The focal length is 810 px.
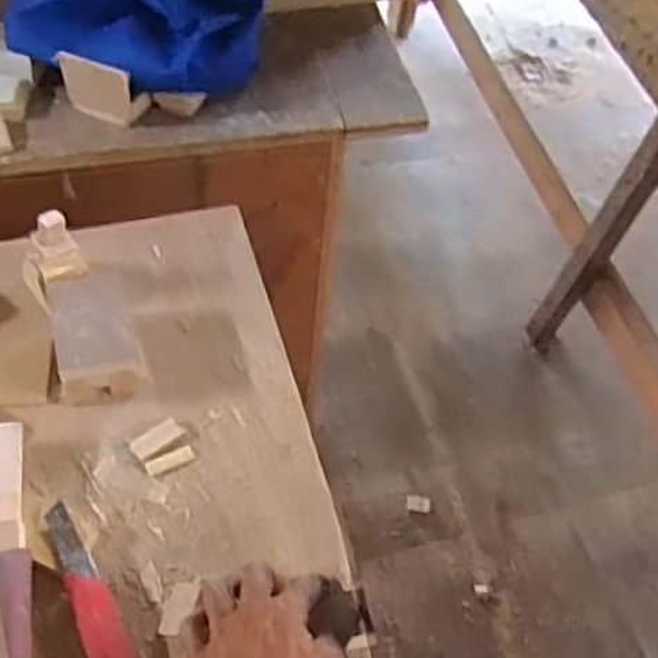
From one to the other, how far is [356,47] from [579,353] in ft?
3.09

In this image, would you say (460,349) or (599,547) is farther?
(460,349)

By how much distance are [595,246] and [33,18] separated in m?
1.06

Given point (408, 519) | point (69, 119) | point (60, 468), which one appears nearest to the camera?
point (60, 468)

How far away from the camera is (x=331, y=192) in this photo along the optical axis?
997mm

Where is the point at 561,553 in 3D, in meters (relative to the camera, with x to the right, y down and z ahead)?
(0.404, 0.394, 1.431)

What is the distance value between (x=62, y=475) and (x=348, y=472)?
0.91m

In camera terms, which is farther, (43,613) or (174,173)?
(174,173)

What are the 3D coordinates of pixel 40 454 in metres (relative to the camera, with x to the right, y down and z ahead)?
(-0.228, 0.100, 0.619)

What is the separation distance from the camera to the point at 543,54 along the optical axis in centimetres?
232.9

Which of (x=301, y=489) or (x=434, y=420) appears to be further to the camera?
(x=434, y=420)

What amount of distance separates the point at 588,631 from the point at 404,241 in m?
0.90

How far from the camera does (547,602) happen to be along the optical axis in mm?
1377

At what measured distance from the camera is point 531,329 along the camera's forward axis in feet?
5.61

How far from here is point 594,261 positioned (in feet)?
5.05

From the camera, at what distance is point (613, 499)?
1.54m

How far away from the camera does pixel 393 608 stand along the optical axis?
53.75 inches

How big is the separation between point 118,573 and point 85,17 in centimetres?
54.3

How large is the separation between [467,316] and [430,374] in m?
0.17

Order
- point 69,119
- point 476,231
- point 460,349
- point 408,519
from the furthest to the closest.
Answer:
point 476,231, point 460,349, point 408,519, point 69,119

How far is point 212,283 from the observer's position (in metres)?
0.75

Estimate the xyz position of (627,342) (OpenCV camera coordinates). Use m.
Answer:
(0.529, 0.028, 1.502)

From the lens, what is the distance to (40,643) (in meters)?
0.52
